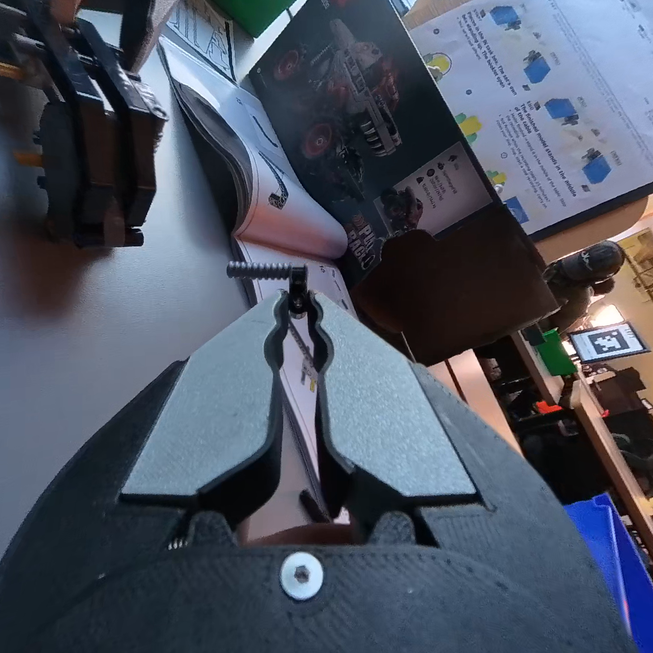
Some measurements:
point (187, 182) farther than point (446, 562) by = 172 mm
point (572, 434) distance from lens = 1812 mm
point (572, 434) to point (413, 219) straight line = 1958 mm
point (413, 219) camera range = 304 mm
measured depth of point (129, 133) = 120 mm
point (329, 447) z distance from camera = 73 mm
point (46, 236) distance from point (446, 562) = 173 mm
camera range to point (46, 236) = 139 mm
